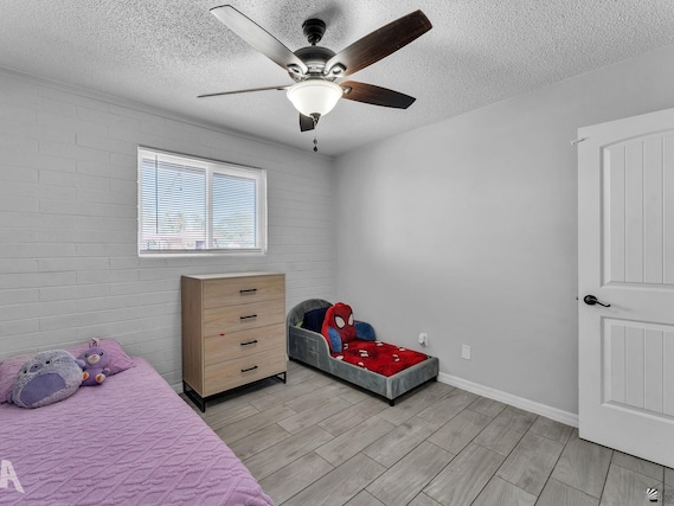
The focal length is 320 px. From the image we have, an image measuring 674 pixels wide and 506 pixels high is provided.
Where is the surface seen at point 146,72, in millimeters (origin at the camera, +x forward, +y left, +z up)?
(2062, 1267, 1193)

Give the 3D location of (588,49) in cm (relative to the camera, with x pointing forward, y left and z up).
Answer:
(198, -149, 121)

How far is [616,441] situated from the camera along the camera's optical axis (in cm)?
202

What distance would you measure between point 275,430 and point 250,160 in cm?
248

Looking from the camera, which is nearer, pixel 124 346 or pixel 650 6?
pixel 650 6

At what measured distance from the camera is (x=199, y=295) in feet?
8.10

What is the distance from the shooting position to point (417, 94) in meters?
2.47

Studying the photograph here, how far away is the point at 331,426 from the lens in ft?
7.47

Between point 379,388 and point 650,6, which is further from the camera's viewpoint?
point 379,388

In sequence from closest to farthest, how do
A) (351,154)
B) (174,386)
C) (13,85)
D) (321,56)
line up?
(321,56) → (13,85) → (174,386) → (351,154)

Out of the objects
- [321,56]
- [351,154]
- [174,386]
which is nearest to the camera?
[321,56]

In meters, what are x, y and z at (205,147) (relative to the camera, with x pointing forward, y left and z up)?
(2.92, 1.23, 0.98)

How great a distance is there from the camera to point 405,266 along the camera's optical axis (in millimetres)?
3344

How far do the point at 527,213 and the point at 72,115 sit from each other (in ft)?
11.3

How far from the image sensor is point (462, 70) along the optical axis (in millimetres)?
2164

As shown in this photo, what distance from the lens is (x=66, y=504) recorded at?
1003 mm

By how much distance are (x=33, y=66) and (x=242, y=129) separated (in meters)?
1.52

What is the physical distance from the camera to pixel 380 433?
220 centimetres

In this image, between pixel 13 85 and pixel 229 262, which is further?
pixel 229 262

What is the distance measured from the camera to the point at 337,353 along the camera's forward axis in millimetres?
3113

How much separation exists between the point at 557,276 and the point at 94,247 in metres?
3.41

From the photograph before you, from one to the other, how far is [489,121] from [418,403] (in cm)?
238

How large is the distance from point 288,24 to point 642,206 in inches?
88.8
